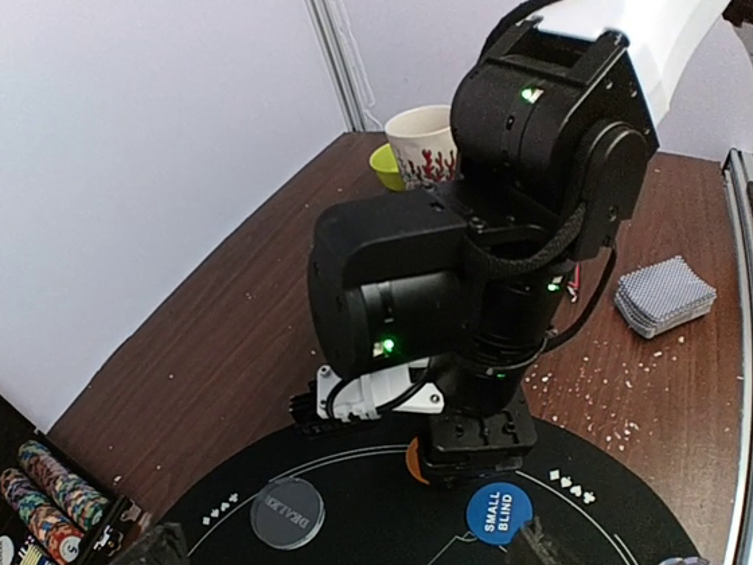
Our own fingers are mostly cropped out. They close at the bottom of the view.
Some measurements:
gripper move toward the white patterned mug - Right by 9.6 centimetres, up by 5.7 centimetres, forward by 43.2 centimetres
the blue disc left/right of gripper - Right
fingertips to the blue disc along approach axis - 15.2 centimetres
